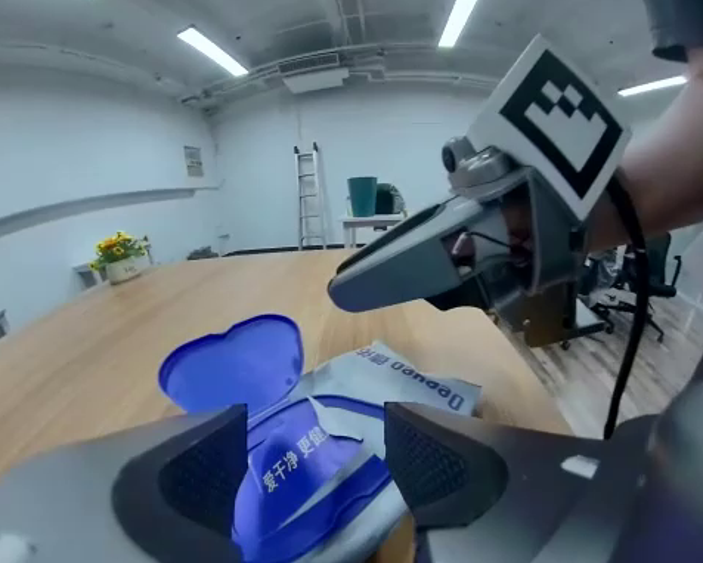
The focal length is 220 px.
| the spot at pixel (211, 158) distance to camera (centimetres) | 344.8 |
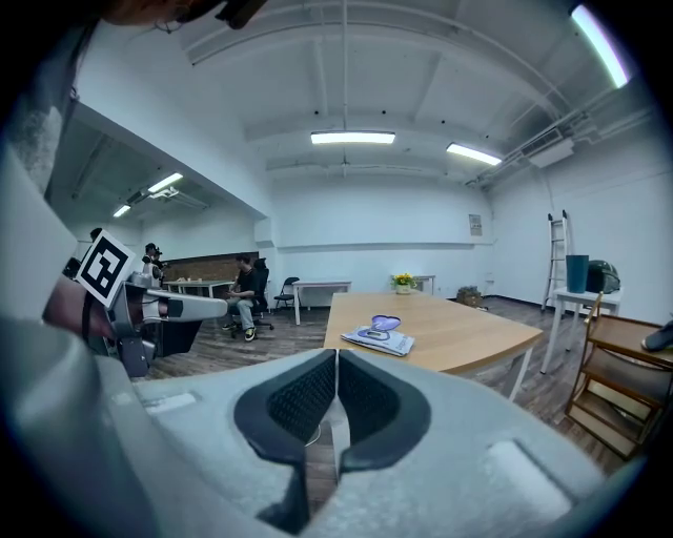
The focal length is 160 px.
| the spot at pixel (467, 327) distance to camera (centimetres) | 50.0 |
